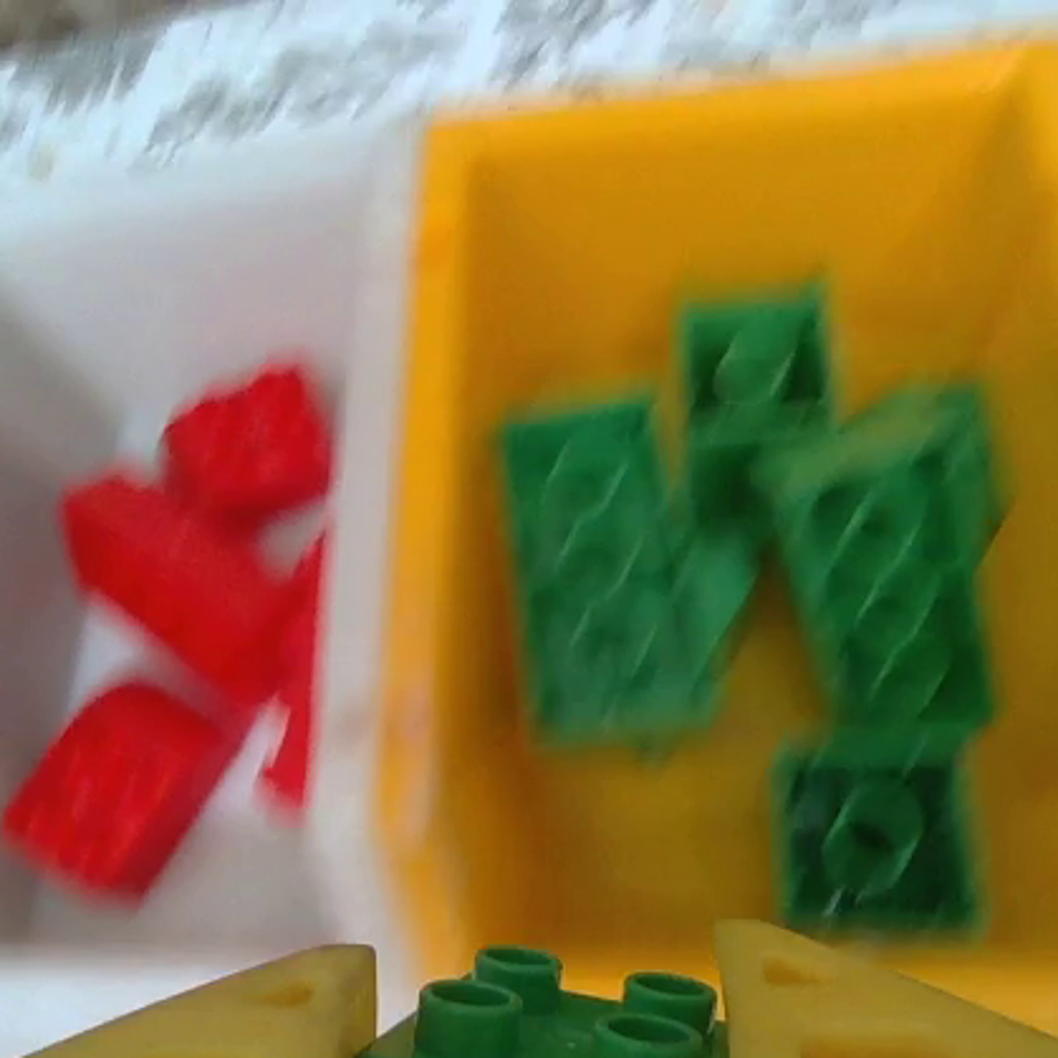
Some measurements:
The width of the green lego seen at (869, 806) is 3 cm.
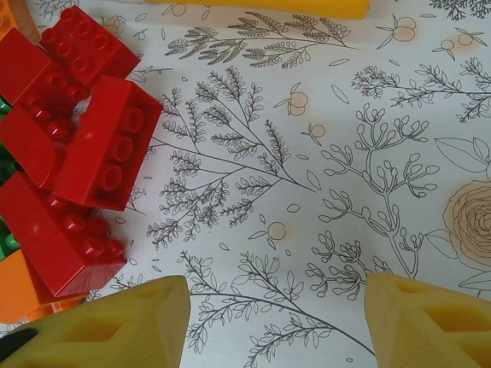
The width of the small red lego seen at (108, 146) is 3 cm.
